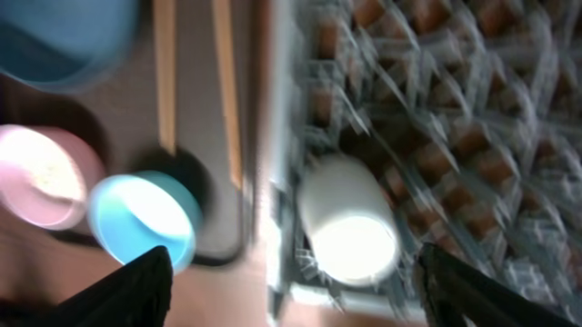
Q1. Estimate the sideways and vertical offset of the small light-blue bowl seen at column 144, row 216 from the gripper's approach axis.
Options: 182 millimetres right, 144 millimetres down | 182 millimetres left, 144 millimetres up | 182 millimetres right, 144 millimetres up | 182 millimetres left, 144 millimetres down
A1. 182 millimetres left, 144 millimetres down

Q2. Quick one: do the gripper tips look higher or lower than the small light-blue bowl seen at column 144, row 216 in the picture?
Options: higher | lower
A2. lower

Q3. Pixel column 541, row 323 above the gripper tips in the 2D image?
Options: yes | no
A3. no

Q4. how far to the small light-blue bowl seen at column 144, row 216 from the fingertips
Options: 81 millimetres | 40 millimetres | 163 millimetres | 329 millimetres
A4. 329 millimetres

